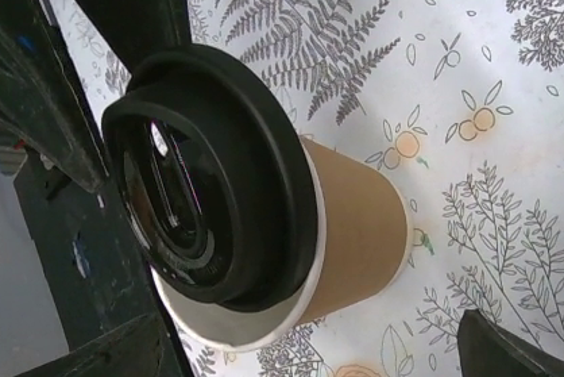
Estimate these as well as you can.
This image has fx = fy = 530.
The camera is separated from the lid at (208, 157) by 5.5 inches.
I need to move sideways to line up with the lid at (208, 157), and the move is 1.0 inches left.
